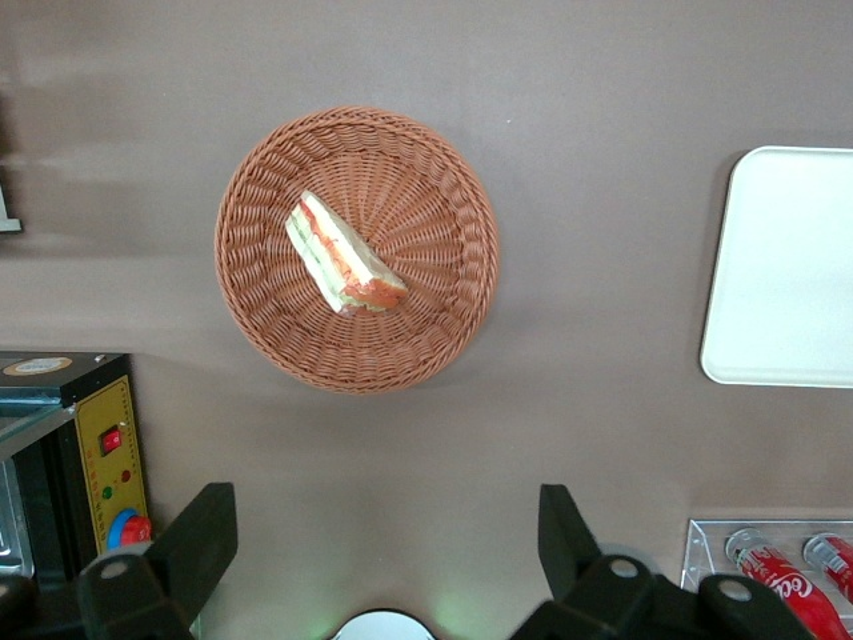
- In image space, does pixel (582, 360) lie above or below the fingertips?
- Pixel (582, 360) appears above the fingertips in the image.
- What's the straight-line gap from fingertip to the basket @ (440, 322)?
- About 0.419 m from the basket @ (440, 322).
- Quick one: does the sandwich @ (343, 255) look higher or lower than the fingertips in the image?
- In the image, the sandwich @ (343, 255) appears higher than the fingertips.
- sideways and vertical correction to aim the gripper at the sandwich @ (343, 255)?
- You'd go 0.067 m to the left and 0.065 m up.
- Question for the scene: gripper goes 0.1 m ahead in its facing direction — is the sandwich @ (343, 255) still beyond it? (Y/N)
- Y
